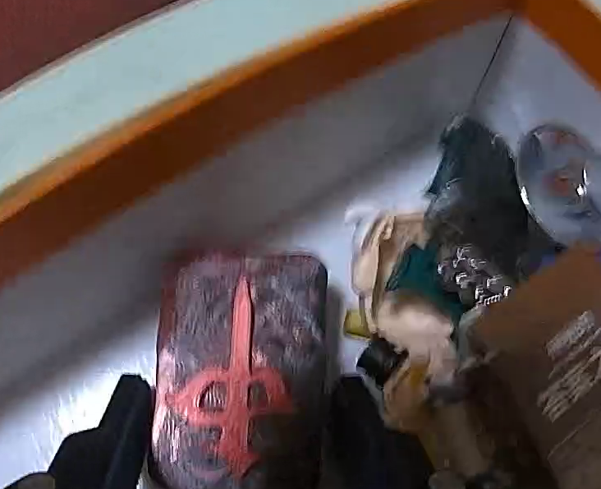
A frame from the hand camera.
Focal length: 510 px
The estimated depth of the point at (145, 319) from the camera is 0.137m.
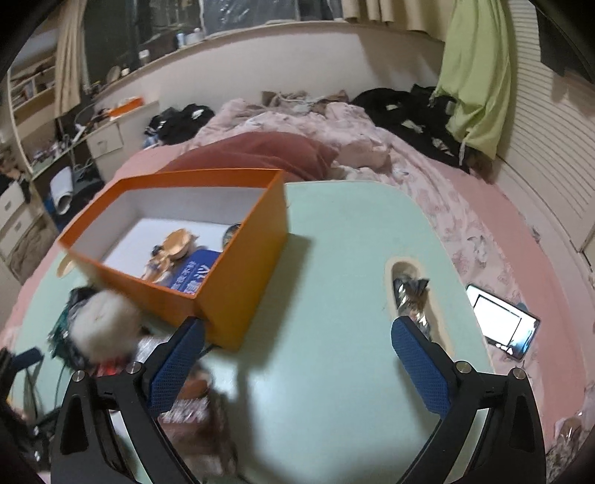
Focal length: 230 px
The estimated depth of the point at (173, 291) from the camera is 0.100m.
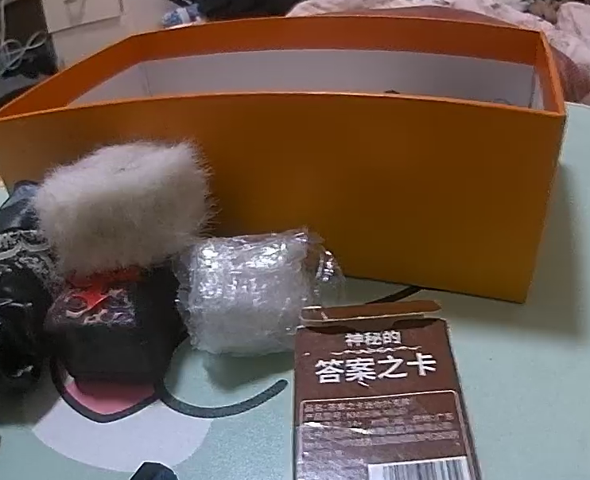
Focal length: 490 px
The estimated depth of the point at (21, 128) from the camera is 0.190m.
